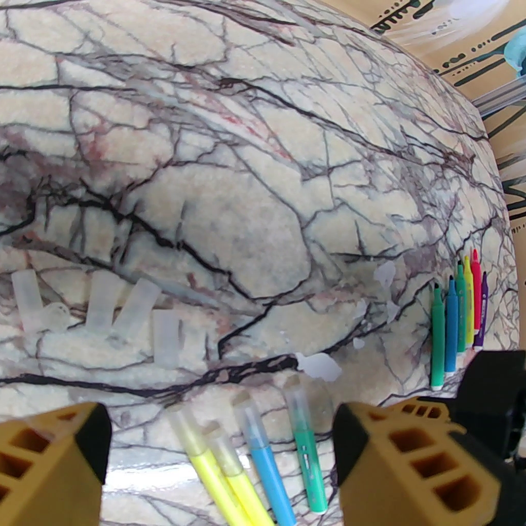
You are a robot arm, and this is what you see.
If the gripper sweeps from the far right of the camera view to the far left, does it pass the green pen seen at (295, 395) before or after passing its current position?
before
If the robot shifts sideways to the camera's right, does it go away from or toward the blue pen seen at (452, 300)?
toward
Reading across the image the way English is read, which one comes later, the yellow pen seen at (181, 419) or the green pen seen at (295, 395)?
the green pen
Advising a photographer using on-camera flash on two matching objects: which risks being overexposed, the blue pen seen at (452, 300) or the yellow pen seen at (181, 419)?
the yellow pen
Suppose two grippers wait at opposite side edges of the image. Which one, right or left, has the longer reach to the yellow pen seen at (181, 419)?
right
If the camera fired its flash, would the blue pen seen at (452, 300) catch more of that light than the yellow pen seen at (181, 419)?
no
